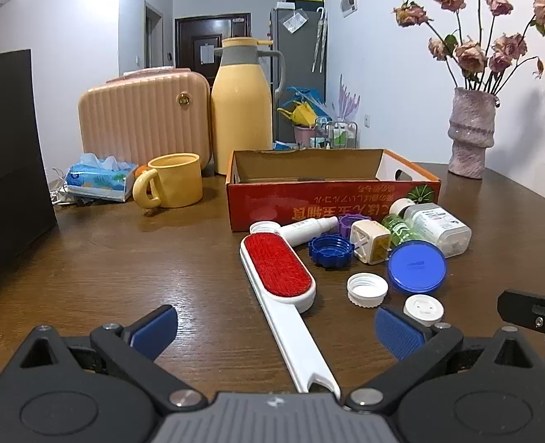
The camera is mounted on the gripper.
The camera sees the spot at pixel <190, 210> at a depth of 20.1 inches.
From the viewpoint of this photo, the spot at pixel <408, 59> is 52.2 inches away.
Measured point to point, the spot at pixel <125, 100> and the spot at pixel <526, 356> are 28.0 inches apart.
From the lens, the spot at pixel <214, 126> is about 25.8 inches away.
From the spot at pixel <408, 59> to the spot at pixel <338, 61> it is 50.8 inches.
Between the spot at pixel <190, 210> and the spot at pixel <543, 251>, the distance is 23.7 inches.
